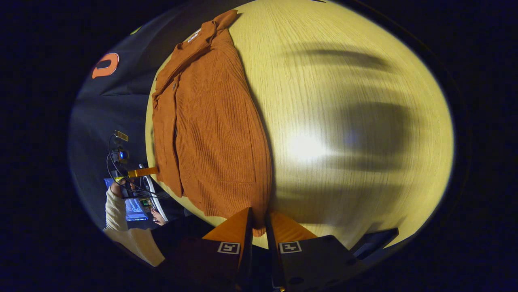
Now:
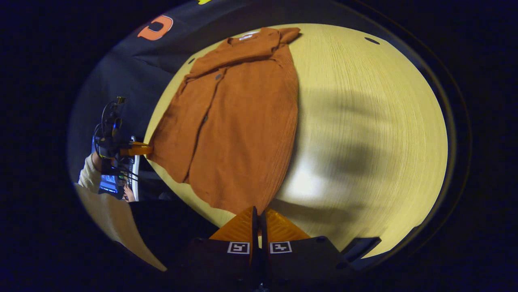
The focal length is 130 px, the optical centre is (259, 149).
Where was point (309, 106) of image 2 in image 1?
[257, 82]
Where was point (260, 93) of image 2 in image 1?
[207, 88]
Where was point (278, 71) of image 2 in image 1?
[219, 59]
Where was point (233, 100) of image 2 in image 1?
[189, 105]
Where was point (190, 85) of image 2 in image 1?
[159, 102]
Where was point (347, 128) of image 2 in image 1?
[312, 93]
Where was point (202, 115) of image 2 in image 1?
[172, 129]
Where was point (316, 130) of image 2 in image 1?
[272, 108]
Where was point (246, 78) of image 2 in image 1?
[194, 78]
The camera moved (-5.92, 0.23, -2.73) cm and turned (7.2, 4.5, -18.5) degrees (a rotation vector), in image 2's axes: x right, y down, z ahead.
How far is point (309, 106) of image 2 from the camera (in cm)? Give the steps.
Same point in image 1: (257, 82)
Lens distortion: too large to triangulate
Estimated depth: about 16.7 cm
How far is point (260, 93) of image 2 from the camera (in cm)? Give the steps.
Same point in image 1: (207, 88)
Lens distortion: too large to triangulate
Estimated depth: about 20.0 cm
